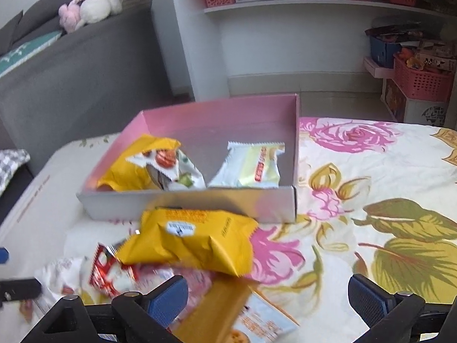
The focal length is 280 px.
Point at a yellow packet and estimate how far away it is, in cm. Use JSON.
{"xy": [204, 240], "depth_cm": 21.6}
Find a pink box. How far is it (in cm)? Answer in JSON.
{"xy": [204, 127], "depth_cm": 41.6}
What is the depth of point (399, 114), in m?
0.932
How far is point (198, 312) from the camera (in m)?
0.187
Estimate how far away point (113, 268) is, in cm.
22.0
